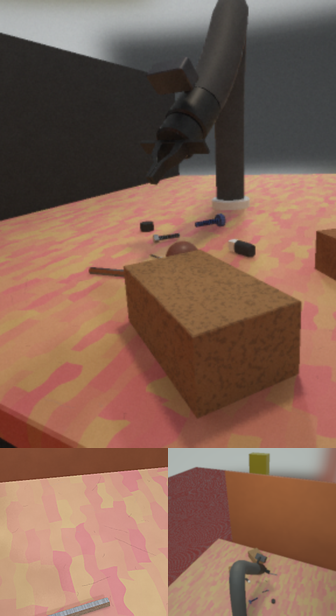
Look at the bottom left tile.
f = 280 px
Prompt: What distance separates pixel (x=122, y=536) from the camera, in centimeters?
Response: It's roughly 32.1 cm from the lens.

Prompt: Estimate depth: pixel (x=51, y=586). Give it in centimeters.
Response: Roughly 27.0 cm from the viewpoint.

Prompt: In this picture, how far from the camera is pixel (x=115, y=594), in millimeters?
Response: 270 mm or so.

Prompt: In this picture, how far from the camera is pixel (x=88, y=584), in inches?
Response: Looks like 10.8 in.

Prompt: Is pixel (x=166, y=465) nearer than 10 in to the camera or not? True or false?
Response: False.

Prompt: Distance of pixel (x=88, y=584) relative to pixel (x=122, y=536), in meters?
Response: 0.076 m or so.

